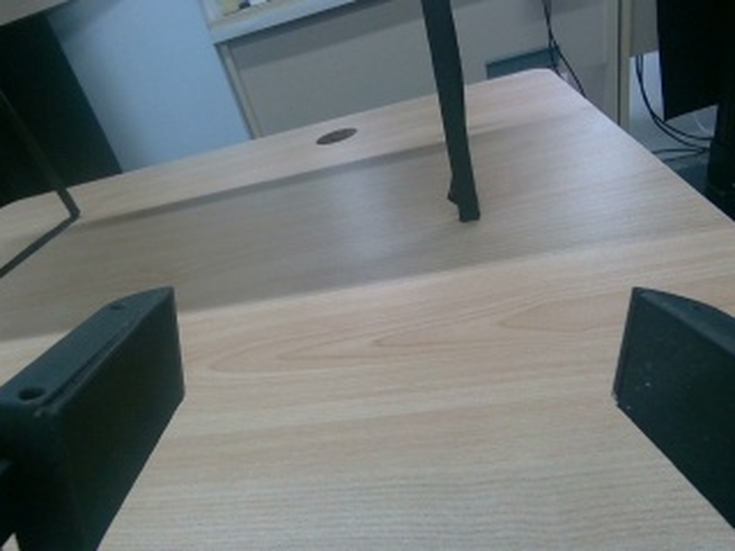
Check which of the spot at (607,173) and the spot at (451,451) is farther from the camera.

The spot at (607,173), I'd say.

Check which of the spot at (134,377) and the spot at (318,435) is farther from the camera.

The spot at (318,435), I'd say.

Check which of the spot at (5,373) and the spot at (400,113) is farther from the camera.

The spot at (400,113), I'd say.

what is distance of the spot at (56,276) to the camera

That's 38.7 centimeters.

